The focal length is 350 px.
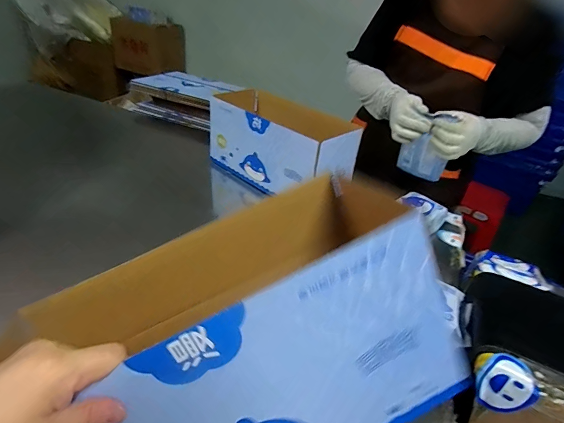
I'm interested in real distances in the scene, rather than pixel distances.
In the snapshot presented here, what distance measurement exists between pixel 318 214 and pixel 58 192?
94.36 inches

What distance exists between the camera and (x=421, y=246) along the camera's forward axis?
11.26 inches

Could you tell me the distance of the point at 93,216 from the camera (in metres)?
2.409

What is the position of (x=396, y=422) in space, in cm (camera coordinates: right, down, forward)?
(11.0, 20.2, 33.8)

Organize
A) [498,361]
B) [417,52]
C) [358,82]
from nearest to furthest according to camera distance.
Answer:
1. [498,361]
2. [417,52]
3. [358,82]

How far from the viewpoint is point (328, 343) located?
292 mm

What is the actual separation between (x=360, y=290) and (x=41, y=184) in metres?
2.570

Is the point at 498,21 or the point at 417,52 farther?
the point at 417,52

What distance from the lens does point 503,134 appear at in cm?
89.6

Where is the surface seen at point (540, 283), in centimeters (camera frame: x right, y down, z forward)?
(51.0, 14.1, 70.2)

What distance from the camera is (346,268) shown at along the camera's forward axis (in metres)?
0.274

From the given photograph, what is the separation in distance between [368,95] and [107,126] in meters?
1.947

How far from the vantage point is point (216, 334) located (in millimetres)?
262

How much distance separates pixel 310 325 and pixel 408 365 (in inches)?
4.46

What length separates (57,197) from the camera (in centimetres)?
228.1

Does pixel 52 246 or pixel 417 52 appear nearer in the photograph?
pixel 417 52

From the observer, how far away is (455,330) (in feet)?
2.052

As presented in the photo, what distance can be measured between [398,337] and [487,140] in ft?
2.519

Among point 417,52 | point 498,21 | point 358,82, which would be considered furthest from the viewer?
point 358,82

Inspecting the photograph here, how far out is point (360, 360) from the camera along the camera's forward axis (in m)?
0.308

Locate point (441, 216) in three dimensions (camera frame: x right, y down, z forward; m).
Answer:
(0.439, 0.013, 0.979)

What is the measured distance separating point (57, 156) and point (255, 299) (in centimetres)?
256.1

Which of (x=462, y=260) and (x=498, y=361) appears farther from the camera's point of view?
(x=462, y=260)
